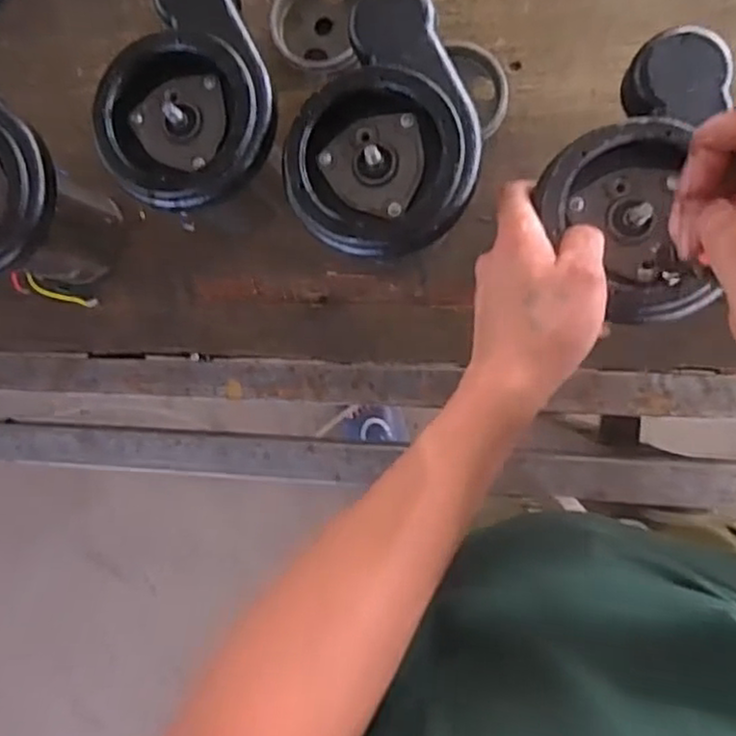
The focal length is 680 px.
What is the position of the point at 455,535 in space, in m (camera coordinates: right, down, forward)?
(0.042, 0.082, 0.348)

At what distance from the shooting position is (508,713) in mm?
317

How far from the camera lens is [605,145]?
0.399 meters

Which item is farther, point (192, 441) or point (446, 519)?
point (192, 441)

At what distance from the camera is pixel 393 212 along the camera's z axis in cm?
43.0

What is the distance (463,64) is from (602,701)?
495 millimetres

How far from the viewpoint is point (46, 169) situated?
0.456 meters

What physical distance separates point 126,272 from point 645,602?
1.633 ft

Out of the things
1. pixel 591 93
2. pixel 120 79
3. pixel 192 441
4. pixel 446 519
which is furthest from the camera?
pixel 192 441

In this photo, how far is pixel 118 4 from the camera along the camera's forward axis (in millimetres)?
629

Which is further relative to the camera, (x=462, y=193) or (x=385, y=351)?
(x=385, y=351)

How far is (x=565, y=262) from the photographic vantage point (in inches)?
14.39

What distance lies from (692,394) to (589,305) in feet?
0.849

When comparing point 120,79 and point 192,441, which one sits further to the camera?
point 192,441

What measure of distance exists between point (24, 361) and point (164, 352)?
15.0 centimetres

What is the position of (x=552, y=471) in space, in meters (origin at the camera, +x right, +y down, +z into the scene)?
(0.151, 0.084, 0.587)

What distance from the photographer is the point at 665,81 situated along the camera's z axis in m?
0.399

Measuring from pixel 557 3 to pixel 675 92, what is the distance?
0.783ft

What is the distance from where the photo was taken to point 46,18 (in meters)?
0.636

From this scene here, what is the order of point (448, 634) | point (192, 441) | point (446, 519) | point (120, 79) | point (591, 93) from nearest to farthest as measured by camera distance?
1. point (446, 519)
2. point (448, 634)
3. point (120, 79)
4. point (591, 93)
5. point (192, 441)

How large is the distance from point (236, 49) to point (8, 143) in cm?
17.1

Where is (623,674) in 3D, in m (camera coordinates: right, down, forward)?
(0.110, 0.133, 0.317)

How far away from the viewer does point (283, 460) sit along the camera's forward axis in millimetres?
610
